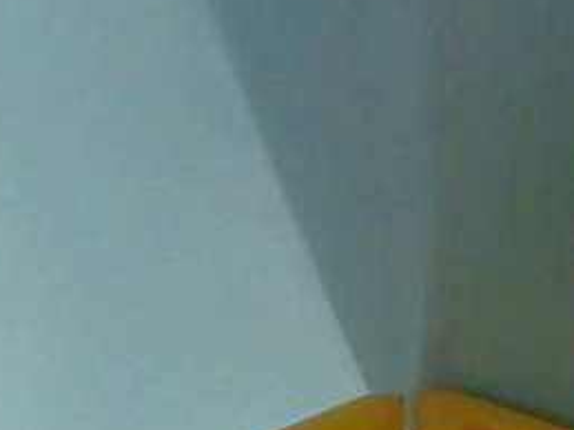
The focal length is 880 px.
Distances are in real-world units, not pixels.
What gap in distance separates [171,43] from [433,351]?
1.93 inches

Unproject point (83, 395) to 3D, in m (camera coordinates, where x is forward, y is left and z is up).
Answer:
(0.146, 0.032, -0.028)

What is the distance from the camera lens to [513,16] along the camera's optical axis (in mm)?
75

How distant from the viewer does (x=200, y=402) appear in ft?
0.41

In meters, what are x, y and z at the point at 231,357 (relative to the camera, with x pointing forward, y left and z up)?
(0.117, 0.007, -0.018)

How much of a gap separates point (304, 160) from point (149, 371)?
0.05 m

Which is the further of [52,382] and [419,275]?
[52,382]

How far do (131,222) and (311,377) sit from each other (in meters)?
0.04

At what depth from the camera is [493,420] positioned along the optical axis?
0.08m

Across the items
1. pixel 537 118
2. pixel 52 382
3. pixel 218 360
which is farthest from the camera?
pixel 52 382

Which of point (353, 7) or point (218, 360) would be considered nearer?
point (353, 7)

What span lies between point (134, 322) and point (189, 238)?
21mm

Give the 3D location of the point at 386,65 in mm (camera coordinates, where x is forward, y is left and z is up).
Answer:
(87, -10, 15)

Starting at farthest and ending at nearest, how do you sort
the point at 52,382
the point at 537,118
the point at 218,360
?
the point at 52,382 → the point at 218,360 → the point at 537,118

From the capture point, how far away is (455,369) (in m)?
0.09

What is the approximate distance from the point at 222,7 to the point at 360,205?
28mm

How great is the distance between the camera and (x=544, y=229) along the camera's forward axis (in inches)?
3.10

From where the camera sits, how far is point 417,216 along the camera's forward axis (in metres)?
0.09

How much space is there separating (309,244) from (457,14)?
0.03 meters

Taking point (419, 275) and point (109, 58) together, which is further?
point (109, 58)

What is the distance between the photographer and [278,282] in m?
0.11

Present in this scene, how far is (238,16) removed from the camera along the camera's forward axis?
100mm

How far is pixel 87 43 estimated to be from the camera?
122 mm
